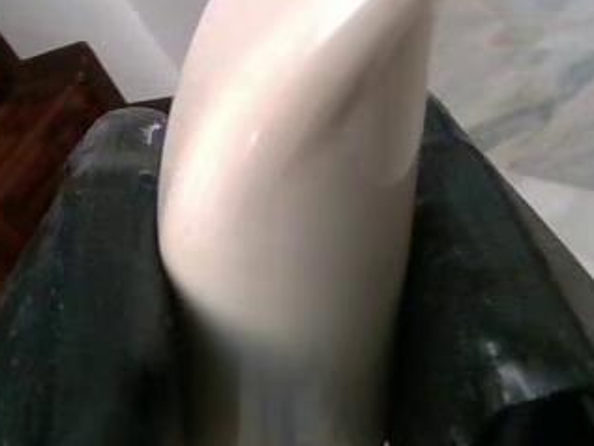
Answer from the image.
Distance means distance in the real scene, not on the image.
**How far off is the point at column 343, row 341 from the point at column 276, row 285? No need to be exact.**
Roughly 1 cm.

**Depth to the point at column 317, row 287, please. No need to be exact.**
Roughly 6 cm.

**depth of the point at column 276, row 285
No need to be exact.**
Roughly 6 cm.

